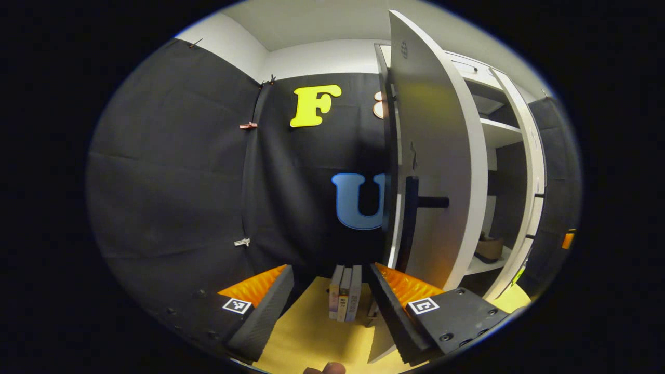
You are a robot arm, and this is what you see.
**What distance separates the point at (261,150) from the camera?**
About 85.0 cm.

**How far does the point at (329,221) sit from the point at (310,116)?**
It comes to 66.6 cm.

**What's the camera depth reading for the point at (260,192)?**
Around 84.9 cm.

**What's the straight distance from the point at (261,150) over to the point at (283,97)?**
The distance is about 42.2 cm.

